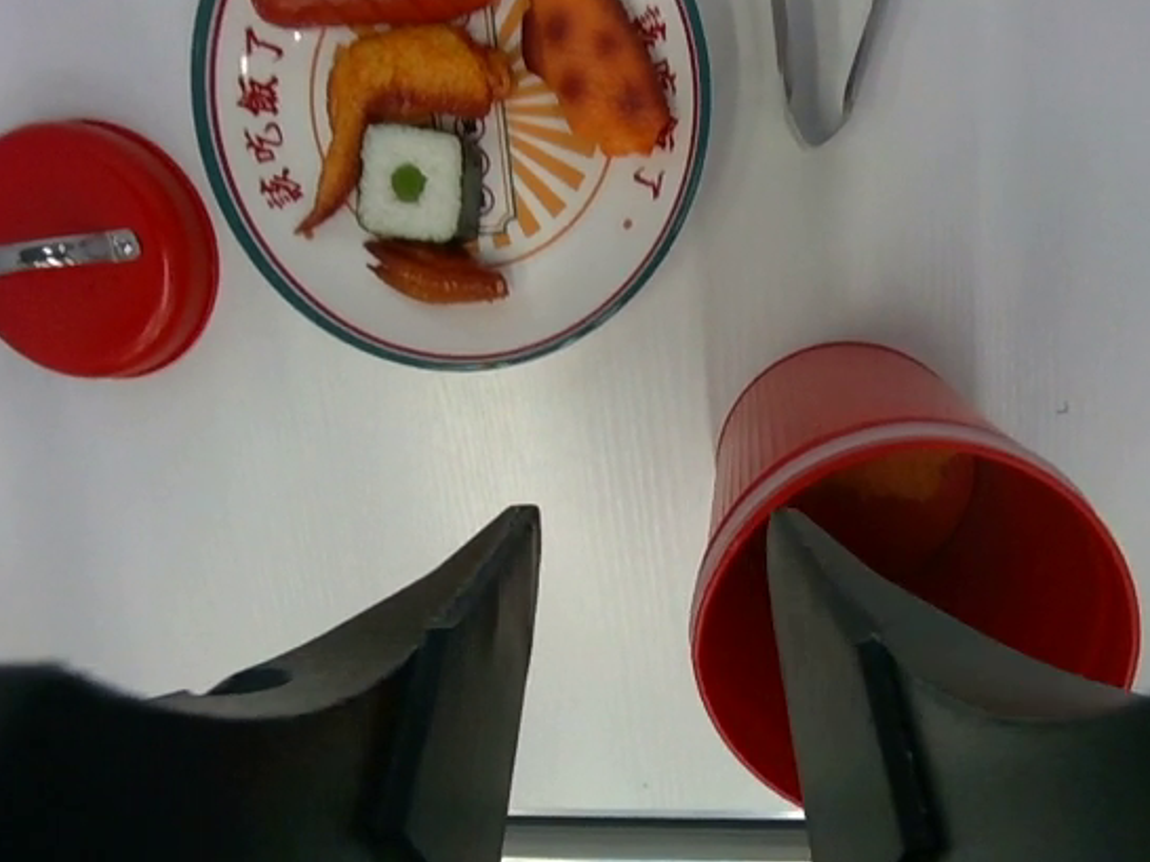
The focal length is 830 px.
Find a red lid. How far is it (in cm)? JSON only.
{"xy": [51, 178], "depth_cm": 32.8}
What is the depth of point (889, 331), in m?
0.328
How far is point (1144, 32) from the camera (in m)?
0.293
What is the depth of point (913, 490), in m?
0.337
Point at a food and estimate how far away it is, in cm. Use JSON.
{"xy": [580, 41], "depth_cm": 29.3}
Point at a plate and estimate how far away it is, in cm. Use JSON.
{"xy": [580, 226], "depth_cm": 32.6}
